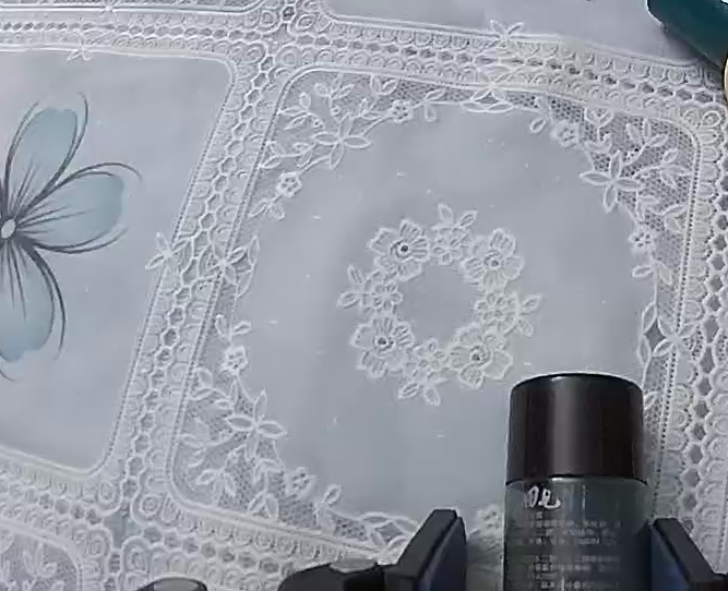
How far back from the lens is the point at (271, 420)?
roughly 18 cm
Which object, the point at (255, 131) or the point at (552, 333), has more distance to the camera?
the point at (255, 131)
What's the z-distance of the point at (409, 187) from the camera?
roughly 20 cm
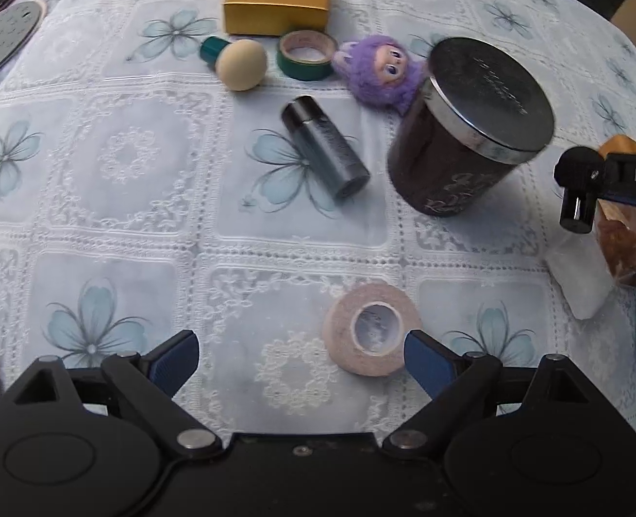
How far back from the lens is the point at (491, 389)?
roughly 8 cm
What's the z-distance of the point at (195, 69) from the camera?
roughly 25 cm
